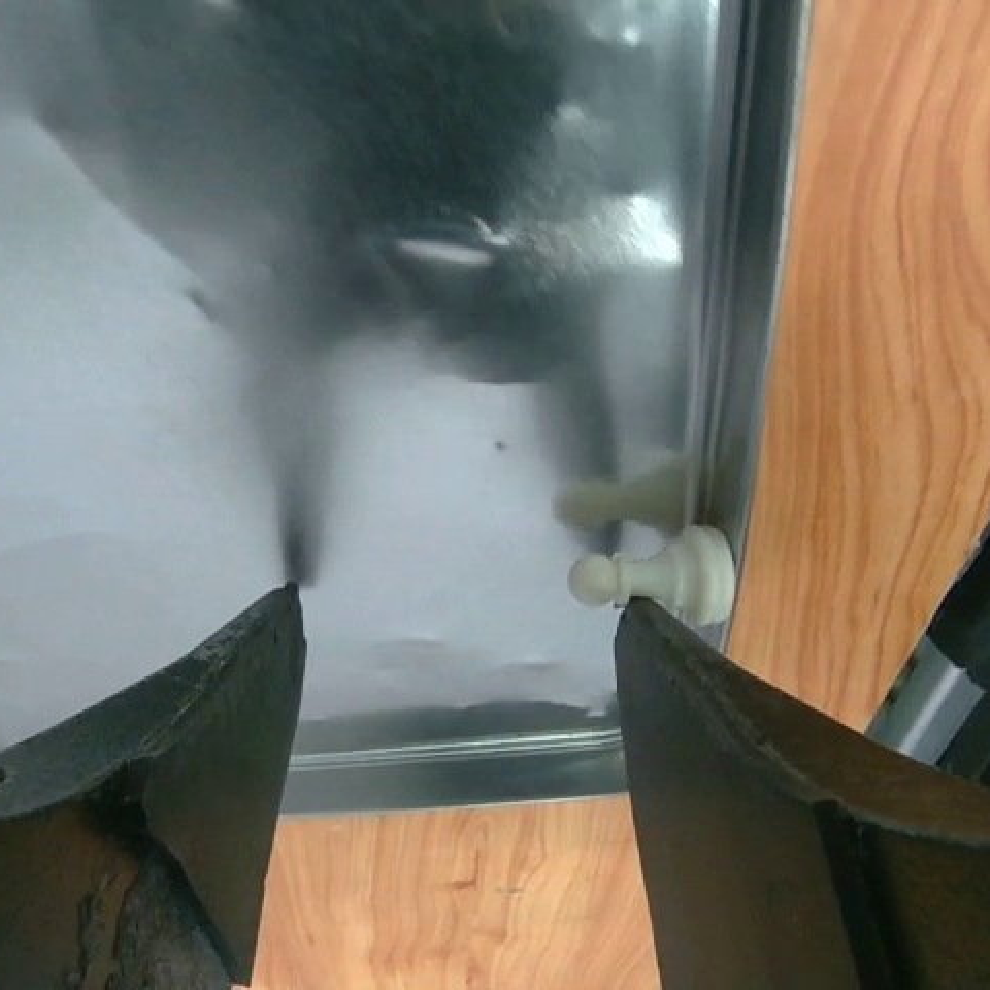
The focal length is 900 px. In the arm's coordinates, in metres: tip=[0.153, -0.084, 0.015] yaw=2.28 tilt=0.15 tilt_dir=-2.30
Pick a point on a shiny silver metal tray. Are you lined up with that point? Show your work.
Shiny silver metal tray: pixel (126, 310)
Spot straight below the gripper: (460, 577)
Error right in the image ≈ -0.044 m
Error up in the image ≈ 0.053 m
Image right, in the arm's axes = (cos(yaw), sin(yaw)) = (cos(2.28), sin(2.28)) = (-0.651, 0.759)
Image up, in the arm's axes = (-sin(yaw), cos(yaw)) = (-0.759, -0.651)
Move = error right × image right + error up × image up = -0.044 × (-0.651, 0.759) + 0.053 × (-0.759, -0.651) = (-0.012, -0.068) m
Goal = tip + move = (0.153, -0.084) + (-0.012, -0.068) = (0.141, -0.152) m
Length of the move = √((-0.012)² + (-0.068)²) = 0.069 m
Lined up (within 0.02 m)? 0.069 ≥ 0.02, so no
